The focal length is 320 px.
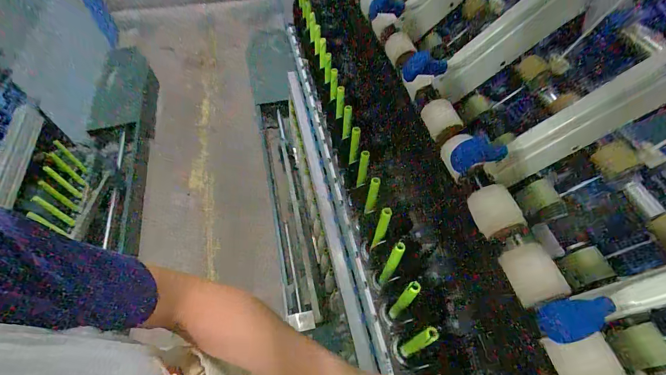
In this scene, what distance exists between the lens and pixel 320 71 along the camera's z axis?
92.5cm

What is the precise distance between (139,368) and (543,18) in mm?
516

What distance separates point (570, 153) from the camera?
313mm

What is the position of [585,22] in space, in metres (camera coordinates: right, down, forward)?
(0.270, -0.176, 0.340)

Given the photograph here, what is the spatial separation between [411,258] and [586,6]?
38.8cm

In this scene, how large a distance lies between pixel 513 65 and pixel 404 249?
31.2cm

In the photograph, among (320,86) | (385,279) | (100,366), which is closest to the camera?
(100,366)

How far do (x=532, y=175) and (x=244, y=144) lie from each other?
122.2 centimetres

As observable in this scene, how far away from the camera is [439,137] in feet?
1.51

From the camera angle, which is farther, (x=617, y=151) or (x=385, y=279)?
(x=385, y=279)

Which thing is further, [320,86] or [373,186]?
[320,86]

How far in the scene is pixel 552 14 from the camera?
0.34 m

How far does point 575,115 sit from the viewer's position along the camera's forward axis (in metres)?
0.28

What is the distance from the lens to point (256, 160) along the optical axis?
1408 millimetres

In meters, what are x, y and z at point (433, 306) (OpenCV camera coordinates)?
(0.154, 0.181, 0.486)

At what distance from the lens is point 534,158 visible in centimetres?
30.9

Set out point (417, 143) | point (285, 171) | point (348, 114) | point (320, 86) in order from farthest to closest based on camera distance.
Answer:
point (285, 171)
point (320, 86)
point (348, 114)
point (417, 143)

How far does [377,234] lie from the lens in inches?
24.67

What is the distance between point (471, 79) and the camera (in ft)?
1.30

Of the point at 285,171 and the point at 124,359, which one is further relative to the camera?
the point at 285,171

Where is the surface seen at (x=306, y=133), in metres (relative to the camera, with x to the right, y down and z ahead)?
(-0.101, -0.203, 1.192)

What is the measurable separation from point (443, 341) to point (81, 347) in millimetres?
413

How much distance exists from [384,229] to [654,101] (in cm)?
40.4
